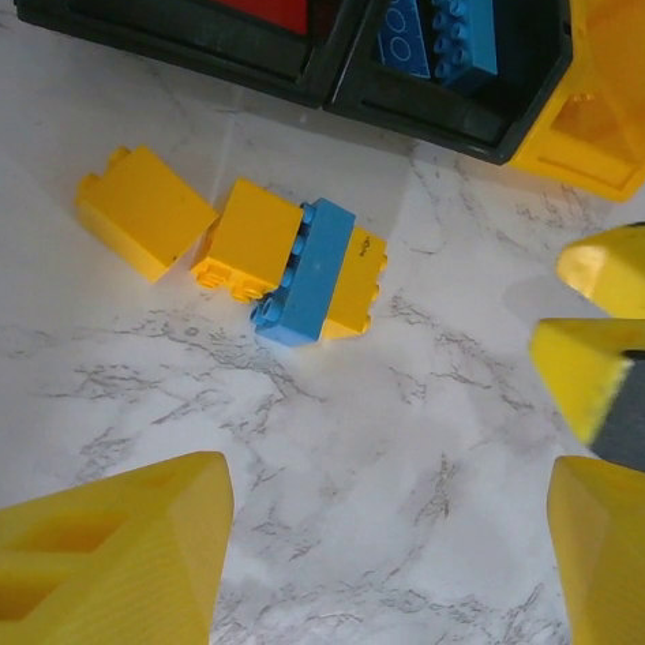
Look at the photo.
Q: So in this frame, is the gripper off to the left or the right of the yellow bin at <615, 113>?
A: Left.
Q: Looking at this image, is the long blue lego at <288, 317> placed to the right or the left of the yellow brick at <139, 209>?
A: Right.
Q: For the blue brick at <401, 37> to end up at the long blue lego at <288, 317>, does it shift right or left?
A: Left.
Q: In the image, does the long blue lego at <288, 317> appear up or down from the yellow brick at <139, 209>?
A: Down.
Q: Suppose the yellow bin at <615, 113> doesn't move. Would the long blue lego at <288, 317> have to travel farther from the camera or closer to the camera to reach it?
A: Farther.
